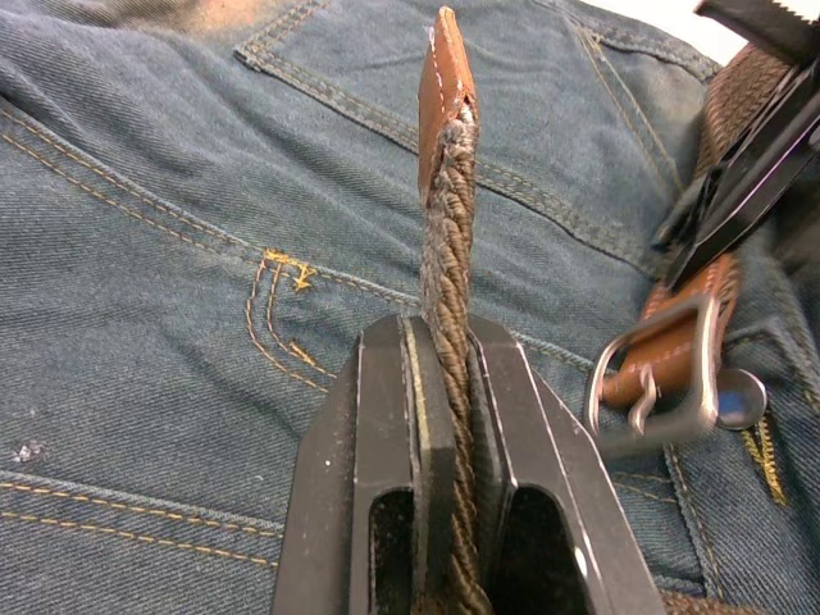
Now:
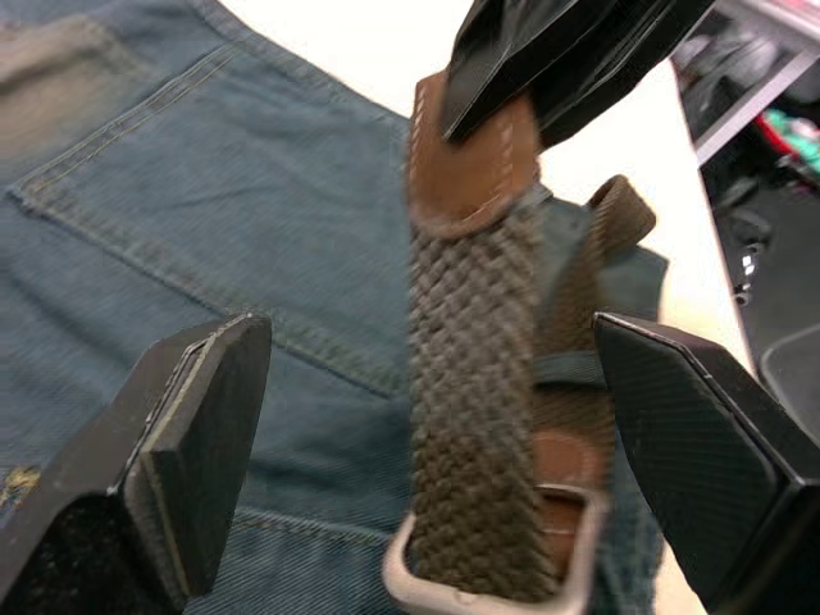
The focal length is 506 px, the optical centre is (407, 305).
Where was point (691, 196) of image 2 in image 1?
out of view
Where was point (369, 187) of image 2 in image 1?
[536, 55]
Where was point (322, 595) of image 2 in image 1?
hidden
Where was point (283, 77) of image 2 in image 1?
out of view
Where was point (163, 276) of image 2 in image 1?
[363, 121]
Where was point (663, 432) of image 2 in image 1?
on the gripper
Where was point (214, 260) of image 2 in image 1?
[405, 109]
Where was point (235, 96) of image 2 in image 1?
out of view
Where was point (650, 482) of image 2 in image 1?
on the gripper
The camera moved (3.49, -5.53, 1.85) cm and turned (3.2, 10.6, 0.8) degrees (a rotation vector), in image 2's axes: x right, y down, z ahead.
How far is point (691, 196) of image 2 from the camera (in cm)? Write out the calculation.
In image 1: out of view, so can't triangulate
Depth by eye ~ 36.9 cm
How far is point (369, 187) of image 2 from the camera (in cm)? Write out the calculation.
In image 1: (536, 55)
Lens distortion: small
Without the rotation = (536, 55) rotated by (-3.2, -10.6, -0.8) degrees = (435, 95)
Disparity in y = 95 - 187 = -92 px
Pixels from centre = 95 - 305 = -210 px
Depth = (focal length * move down - pixels from centre * move ahead) / disparity = (506 * (-5.53) - (-210) * 1.85) / (-92) = (-2798.18 - (-388.5)) / (-92) = -2409.68 / (-92) = 26.2 cm
